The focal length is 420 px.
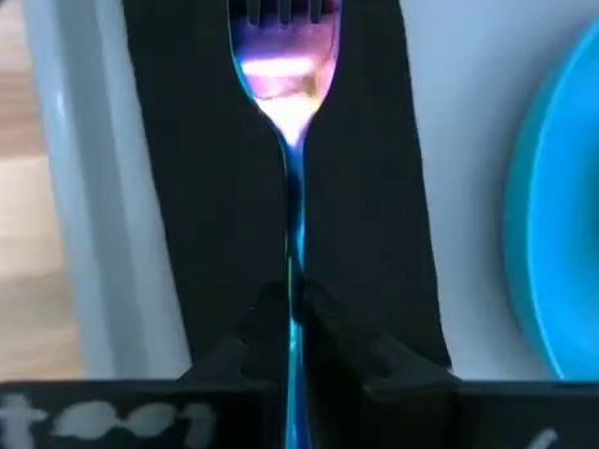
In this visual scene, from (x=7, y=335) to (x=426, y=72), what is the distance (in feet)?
0.681

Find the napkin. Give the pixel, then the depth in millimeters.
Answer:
(193, 187), 156 millimeters

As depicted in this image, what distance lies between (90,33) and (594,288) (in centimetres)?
26.9

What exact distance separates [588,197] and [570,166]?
0.020m

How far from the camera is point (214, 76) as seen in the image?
0.154 m

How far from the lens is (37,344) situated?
0.139 meters

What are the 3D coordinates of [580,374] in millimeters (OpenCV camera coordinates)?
(146, 78, 229)

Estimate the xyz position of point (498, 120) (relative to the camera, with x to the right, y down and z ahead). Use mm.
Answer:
(100, -52, 219)

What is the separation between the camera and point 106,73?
0.141 m

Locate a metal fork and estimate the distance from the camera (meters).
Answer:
(287,83), 0.100 meters

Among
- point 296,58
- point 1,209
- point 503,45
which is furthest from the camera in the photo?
point 503,45

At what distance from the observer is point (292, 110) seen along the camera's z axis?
101mm

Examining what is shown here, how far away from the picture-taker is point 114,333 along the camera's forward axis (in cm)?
13.9

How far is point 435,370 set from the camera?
66mm

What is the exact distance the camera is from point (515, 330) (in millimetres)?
236

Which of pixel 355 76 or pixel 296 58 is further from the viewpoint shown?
pixel 355 76

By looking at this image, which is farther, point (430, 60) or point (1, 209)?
point (430, 60)

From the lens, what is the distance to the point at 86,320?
138 mm

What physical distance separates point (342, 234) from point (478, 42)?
121mm
